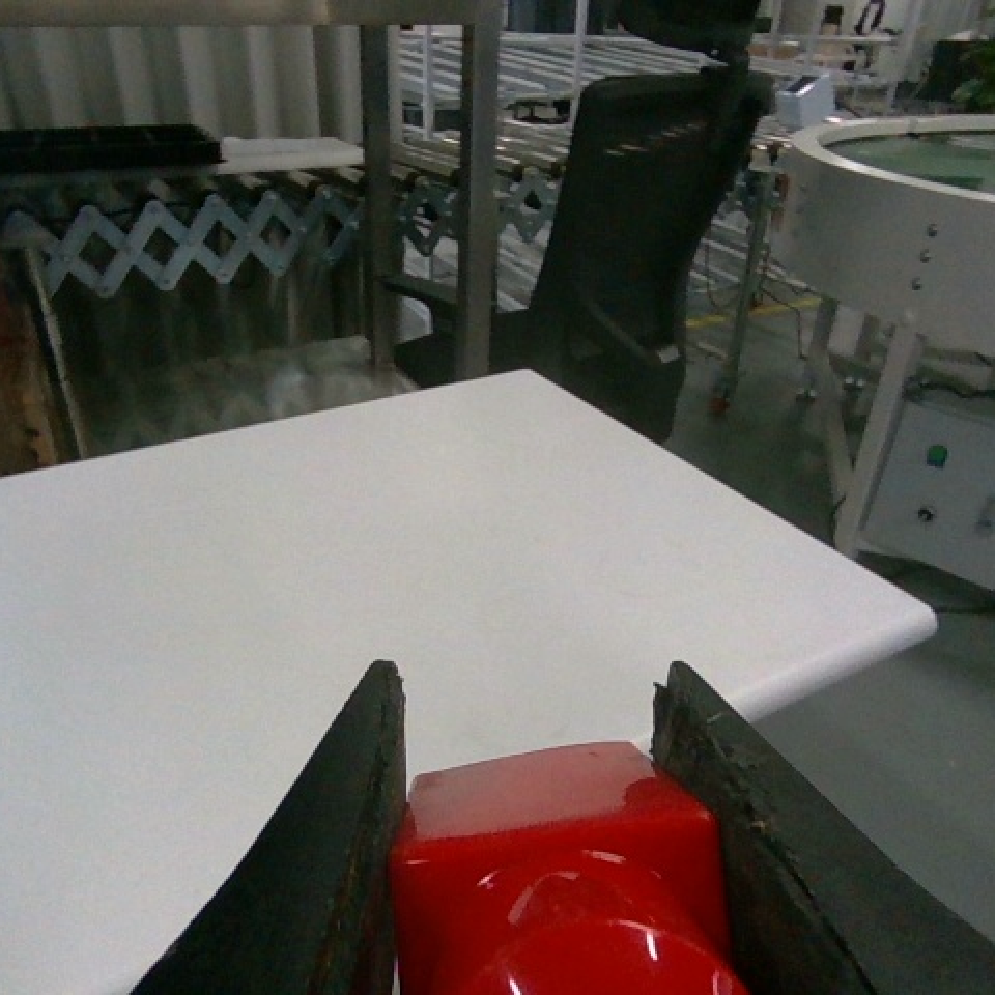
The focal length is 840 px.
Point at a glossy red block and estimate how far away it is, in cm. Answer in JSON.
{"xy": [554, 850], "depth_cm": 7.4}
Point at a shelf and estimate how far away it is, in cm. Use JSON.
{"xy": [479, 187], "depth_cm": 105.4}
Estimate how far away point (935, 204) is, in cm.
132.1
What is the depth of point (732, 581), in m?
0.603
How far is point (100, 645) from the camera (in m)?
0.517
